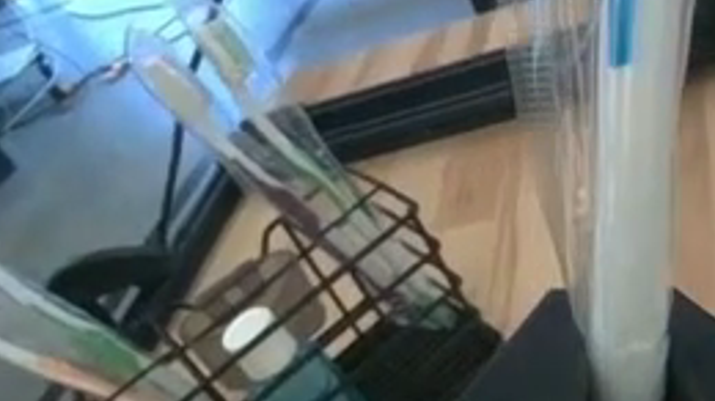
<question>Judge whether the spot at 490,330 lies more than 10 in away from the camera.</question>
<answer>yes</answer>
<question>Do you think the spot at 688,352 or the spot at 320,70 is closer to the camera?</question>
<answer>spot at 688,352</answer>
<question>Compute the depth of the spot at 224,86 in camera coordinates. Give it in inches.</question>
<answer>15.8</answer>
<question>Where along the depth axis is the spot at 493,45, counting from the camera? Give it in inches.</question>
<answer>27.8</answer>
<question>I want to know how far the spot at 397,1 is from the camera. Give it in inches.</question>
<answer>124.8</answer>
